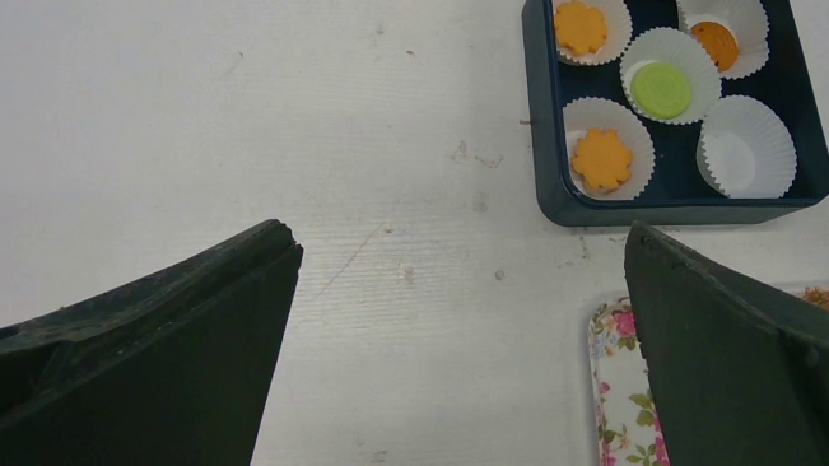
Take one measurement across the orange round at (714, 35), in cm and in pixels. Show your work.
Real size ≈ 4.0 cm
Endpoints: (704, 21), (733, 63)
Size in pixels = √((733 - 704)² + (63 - 21)²) = 51 px
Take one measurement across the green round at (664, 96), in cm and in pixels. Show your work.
Real size ≈ 4.4 cm
Endpoints: (644, 67), (678, 115)
Size in pixels = √((678 - 644)² + (115 - 67)²) = 59 px
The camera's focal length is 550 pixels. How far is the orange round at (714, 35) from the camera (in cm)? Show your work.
Depth = focal length × real size / size in pixels = 550 × 4.0 / 51 = 43.1 cm
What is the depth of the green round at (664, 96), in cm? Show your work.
Depth = focal length × real size / size in pixels = 550 × 4.4 / 59 = 41.0 cm
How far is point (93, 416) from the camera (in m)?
0.07
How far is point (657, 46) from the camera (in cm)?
40.9
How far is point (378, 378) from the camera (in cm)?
32.5
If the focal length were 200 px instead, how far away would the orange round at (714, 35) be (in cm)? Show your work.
Depth = focal length × real size / size in pixels = 200 × 4.0 / 51 = 15.7 cm
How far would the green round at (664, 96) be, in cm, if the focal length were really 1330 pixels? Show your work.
Depth = focal length × real size / size in pixels = 1330 × 4.4 / 59 = 99.2 cm
